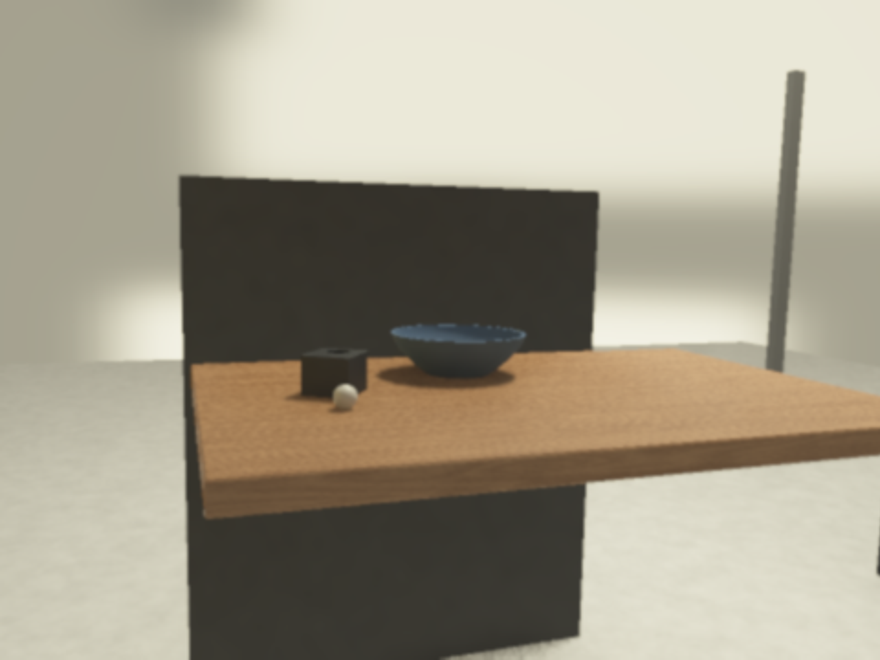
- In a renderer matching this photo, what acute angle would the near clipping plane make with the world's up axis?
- Approx. 7°
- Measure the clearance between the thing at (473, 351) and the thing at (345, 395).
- Approx. 5.7 inches
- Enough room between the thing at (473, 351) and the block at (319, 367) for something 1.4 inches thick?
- Yep
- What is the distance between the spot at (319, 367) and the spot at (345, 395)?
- Approx. 3.0 inches
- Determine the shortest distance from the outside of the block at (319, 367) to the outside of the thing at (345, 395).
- Approx. 0.6 inches
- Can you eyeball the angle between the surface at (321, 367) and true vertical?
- Approx. 1°
